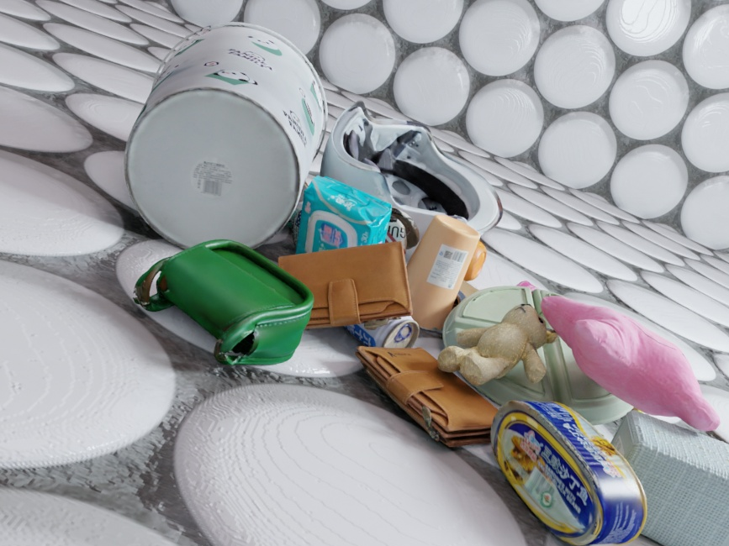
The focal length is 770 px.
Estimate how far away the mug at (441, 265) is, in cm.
91.2
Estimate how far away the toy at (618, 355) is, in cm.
76.9
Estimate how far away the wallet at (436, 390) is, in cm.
71.6
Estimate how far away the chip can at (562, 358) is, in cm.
96.8
